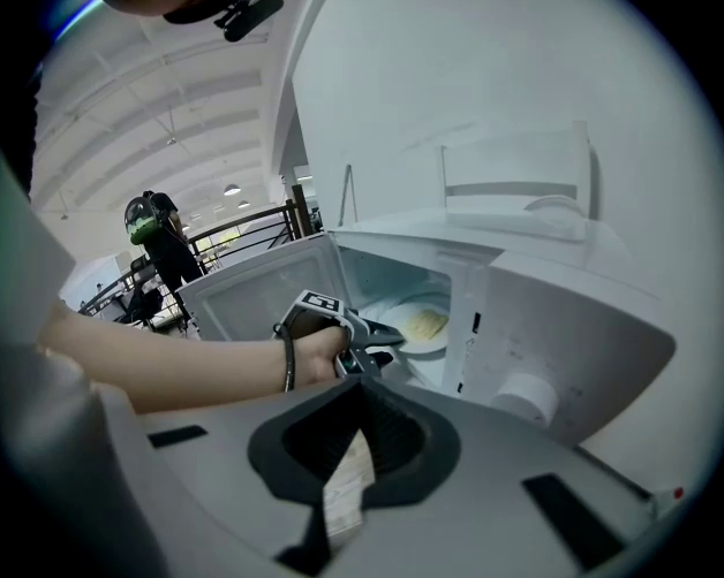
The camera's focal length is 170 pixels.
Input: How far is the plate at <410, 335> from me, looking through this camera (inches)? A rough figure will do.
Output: Relative to the camera, the plate at <410, 335> sits at a depth of 13 in.
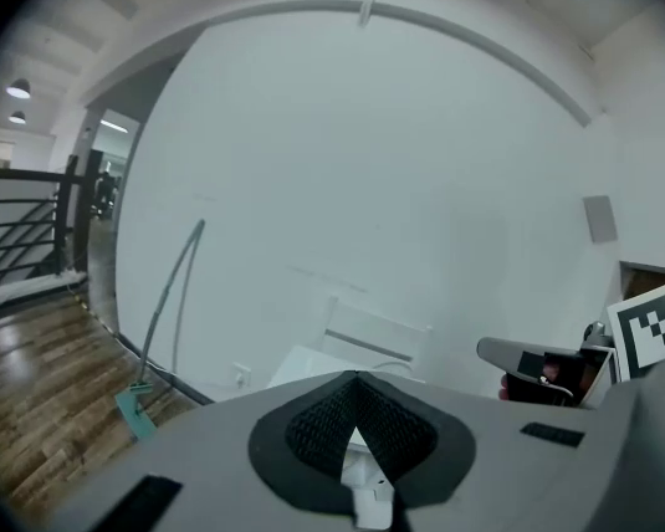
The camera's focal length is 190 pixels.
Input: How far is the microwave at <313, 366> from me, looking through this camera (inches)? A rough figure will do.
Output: Relative to the camera, the microwave at <313, 366> sits at a depth of 19 in.
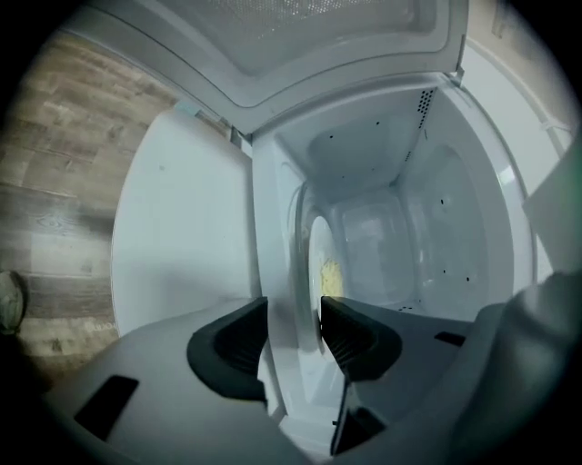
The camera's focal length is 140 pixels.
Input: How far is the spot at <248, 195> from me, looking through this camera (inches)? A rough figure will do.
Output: Relative to the camera, the spot at <248, 195> sits at a depth of 6 in.
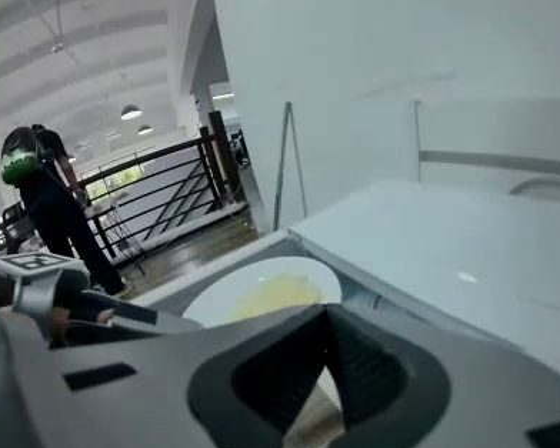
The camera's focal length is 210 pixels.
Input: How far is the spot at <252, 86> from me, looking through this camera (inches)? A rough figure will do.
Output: Relative to the camera, the spot at <252, 86> sits at a depth of 41 in.
